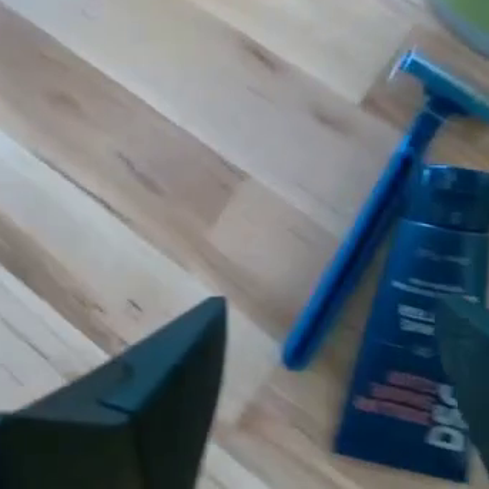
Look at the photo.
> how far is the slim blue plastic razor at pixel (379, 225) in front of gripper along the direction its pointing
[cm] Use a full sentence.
Along where the gripper points, the separation between its tips and the slim blue plastic razor at pixel (379, 225) is 5.4 centimeters.
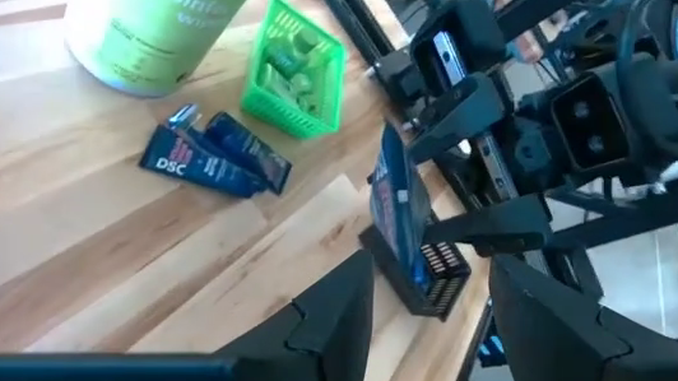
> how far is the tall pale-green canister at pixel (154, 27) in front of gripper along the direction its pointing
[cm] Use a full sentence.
Along where the gripper points, the separation between its tips and the tall pale-green canister at pixel (154, 27) is 24.6 centimeters.
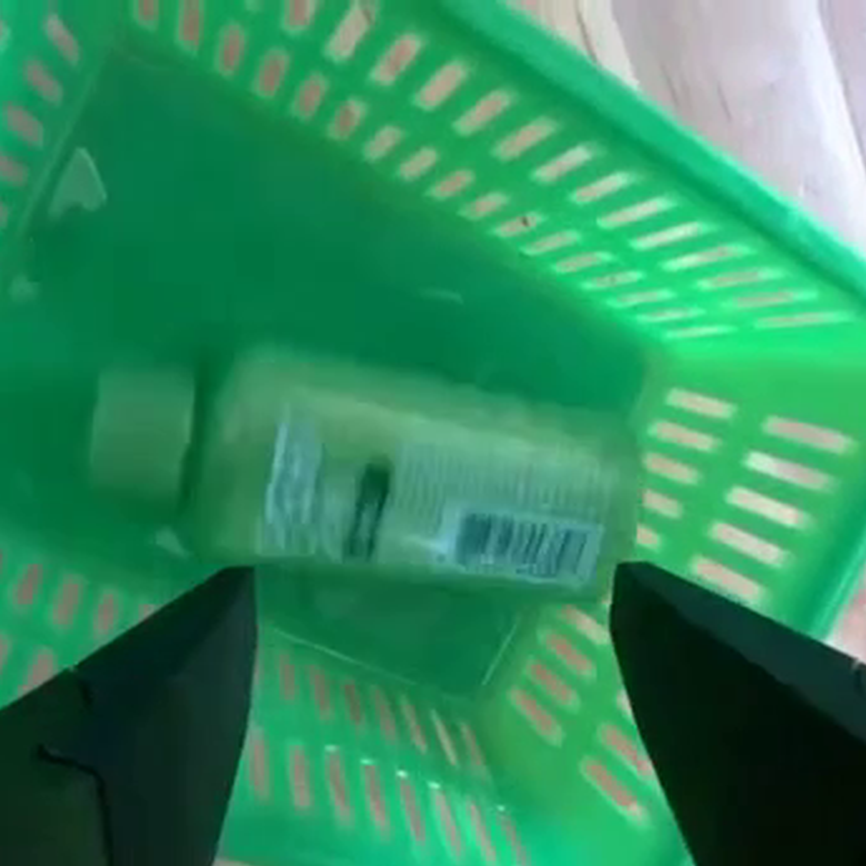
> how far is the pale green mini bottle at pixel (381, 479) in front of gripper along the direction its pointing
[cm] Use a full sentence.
Along where the gripper points, the separation between its tips and the pale green mini bottle at pixel (381, 479) is 2.4 centimeters.
